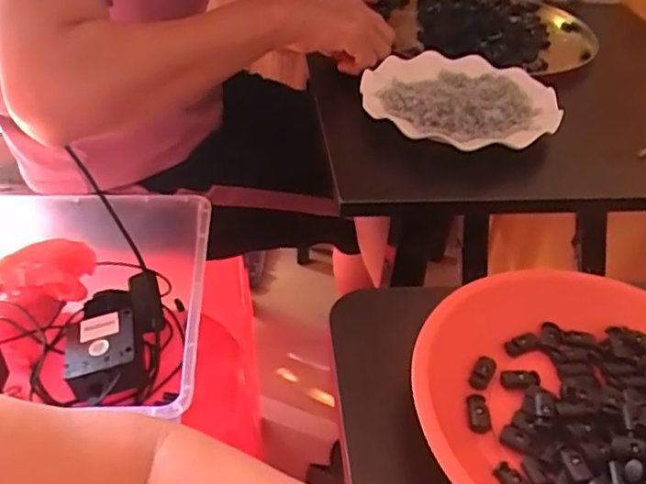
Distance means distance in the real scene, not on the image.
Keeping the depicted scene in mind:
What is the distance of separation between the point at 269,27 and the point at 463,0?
11.81 inches

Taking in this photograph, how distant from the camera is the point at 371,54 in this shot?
62.2 centimetres

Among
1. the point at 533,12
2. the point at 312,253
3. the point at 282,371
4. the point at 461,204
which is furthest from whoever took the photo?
the point at 312,253

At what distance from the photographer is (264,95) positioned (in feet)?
2.96

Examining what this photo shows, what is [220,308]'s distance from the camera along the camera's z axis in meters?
0.99

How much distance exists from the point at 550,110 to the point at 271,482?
45.8cm

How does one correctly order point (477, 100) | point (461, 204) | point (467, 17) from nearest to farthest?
1. point (461, 204)
2. point (477, 100)
3. point (467, 17)

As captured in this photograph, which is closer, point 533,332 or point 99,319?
point 533,332

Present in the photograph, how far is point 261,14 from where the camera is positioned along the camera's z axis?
1.780 feet

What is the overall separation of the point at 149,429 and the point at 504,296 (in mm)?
223

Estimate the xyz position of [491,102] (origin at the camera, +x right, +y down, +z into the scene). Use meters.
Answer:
(0.153, -0.127, 0.557)

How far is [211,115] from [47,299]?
31.9 centimetres

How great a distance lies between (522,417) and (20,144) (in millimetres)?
654

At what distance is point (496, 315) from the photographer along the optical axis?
37.3 centimetres

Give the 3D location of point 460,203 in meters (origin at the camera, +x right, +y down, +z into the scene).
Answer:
(0.109, -0.031, 0.487)

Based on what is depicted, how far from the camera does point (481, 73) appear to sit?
0.62 m

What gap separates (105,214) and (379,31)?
377 mm

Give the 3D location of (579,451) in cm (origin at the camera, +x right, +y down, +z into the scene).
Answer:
(12.5, 10.2, 29.9)

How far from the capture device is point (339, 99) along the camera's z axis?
0.62m

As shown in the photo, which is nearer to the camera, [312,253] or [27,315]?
[27,315]

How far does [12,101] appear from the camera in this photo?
0.48 m

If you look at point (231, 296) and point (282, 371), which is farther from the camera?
point (282, 371)

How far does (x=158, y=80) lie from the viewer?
1.652ft
